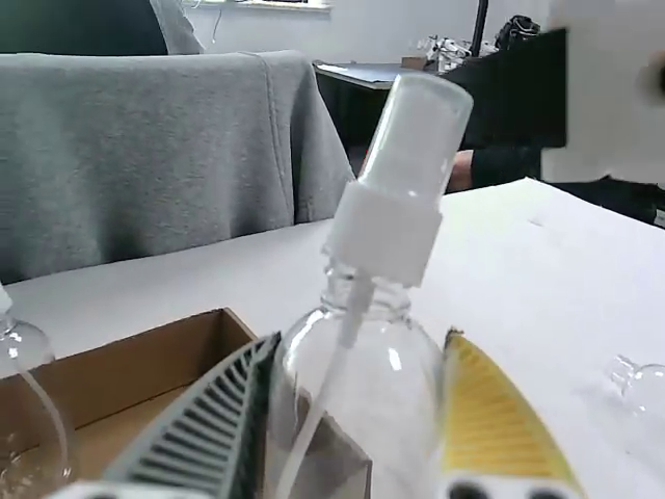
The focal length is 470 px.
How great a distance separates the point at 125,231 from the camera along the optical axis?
468 millimetres

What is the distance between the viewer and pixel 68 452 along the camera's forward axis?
0.260 metres

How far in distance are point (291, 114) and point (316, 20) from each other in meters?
2.503

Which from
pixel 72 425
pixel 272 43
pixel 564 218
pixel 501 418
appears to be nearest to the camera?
pixel 501 418

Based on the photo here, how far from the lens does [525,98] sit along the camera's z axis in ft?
0.359

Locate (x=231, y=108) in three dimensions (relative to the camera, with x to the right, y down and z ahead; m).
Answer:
(-0.100, -0.139, 0.458)

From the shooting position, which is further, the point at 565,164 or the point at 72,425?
the point at 72,425

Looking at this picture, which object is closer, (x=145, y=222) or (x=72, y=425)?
(x=72, y=425)

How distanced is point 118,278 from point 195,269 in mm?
73

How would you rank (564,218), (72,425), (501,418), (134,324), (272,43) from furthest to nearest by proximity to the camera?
(272,43) > (564,218) > (134,324) > (72,425) > (501,418)

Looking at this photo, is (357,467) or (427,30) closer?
(357,467)

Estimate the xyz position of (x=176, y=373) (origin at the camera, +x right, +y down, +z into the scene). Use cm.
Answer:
(-10.7, 8.3, 31.9)

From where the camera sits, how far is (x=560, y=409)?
316 millimetres

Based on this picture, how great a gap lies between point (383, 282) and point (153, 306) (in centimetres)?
38.5

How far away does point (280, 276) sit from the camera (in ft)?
1.553

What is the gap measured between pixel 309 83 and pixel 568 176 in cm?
43.0

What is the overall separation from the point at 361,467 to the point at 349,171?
1.703ft

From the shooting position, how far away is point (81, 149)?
40.7cm

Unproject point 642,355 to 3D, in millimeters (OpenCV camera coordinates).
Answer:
(244, 82, 371)

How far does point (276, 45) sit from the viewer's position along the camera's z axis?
267.7 cm

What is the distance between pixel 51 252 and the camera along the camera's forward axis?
0.439m

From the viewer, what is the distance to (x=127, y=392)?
302 mm

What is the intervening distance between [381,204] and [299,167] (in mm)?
471
